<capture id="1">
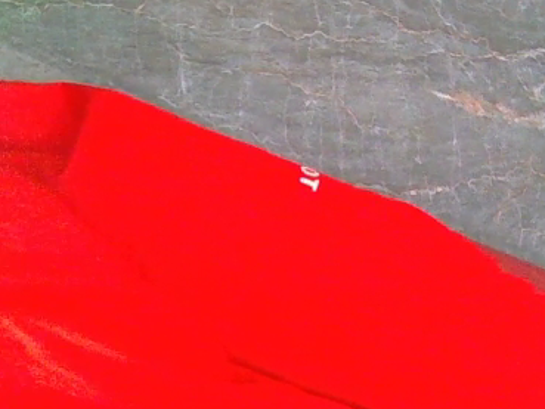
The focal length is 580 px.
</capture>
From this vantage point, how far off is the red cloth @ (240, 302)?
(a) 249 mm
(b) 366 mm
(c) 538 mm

(a)

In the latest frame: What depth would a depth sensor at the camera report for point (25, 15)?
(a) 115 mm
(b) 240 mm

(b)

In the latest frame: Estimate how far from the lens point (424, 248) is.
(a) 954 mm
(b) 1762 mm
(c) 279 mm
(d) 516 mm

(c)

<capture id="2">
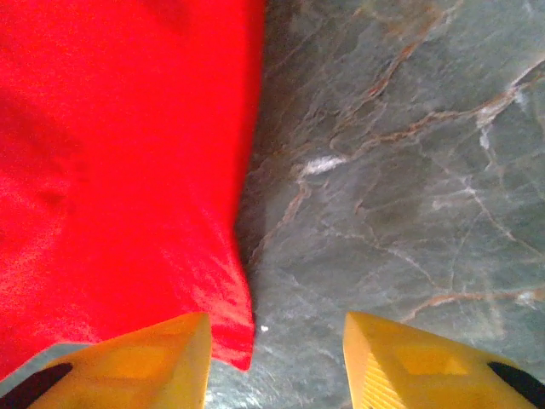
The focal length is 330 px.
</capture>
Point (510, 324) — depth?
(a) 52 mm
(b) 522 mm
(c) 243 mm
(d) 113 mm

(d)

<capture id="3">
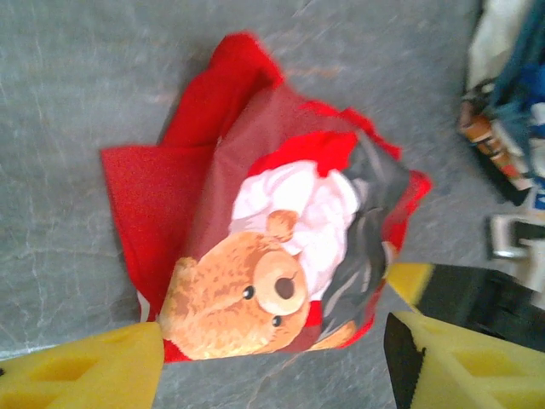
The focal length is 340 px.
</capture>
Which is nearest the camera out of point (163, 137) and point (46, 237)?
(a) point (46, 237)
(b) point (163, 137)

(a)

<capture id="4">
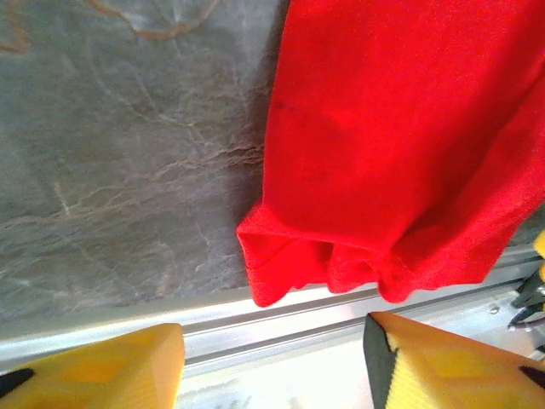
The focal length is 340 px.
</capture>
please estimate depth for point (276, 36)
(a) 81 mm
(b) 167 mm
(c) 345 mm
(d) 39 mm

(a)

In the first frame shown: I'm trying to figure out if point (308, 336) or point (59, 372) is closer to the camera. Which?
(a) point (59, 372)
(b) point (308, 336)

(a)

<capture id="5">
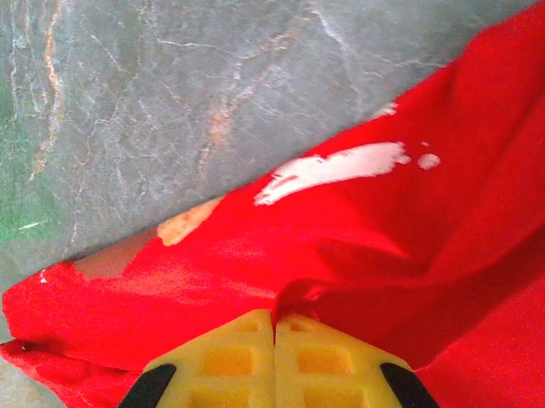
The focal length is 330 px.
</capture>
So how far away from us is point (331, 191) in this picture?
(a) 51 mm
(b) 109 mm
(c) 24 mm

(b)

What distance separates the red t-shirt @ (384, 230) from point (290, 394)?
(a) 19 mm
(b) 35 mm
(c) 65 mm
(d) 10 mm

(c)

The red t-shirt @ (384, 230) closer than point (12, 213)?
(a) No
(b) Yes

(b)

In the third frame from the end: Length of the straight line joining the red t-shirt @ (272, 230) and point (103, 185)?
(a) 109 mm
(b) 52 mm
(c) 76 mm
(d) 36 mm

(a)

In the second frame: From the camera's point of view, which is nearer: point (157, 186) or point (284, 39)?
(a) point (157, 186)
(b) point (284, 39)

(b)

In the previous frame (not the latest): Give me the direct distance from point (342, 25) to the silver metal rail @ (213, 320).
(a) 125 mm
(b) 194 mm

(a)

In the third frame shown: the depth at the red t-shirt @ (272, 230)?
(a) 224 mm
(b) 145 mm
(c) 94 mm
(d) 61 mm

(a)

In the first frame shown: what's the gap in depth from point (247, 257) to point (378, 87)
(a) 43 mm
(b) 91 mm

(a)

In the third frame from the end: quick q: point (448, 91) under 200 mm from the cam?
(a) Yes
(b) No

(b)

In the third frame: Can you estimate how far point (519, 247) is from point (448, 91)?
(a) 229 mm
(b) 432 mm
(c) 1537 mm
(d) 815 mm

(a)

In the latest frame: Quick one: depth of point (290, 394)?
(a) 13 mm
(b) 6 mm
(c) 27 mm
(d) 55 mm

(d)

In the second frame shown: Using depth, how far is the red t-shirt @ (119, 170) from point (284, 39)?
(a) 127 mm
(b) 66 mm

(b)

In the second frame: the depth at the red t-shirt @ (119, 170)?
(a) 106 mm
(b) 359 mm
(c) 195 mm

(a)

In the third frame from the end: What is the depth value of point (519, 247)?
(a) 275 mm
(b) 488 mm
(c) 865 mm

(a)

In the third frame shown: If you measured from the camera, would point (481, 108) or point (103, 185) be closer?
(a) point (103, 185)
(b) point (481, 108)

(a)

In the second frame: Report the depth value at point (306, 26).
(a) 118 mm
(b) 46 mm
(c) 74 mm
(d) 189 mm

(c)

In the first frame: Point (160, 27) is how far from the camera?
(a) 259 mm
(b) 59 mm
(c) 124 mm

(a)

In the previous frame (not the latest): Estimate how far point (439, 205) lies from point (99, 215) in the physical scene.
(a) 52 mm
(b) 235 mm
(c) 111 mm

(c)

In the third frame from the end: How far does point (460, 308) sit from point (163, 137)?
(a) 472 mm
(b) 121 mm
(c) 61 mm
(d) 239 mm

(d)

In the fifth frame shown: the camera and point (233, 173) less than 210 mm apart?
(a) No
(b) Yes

(b)

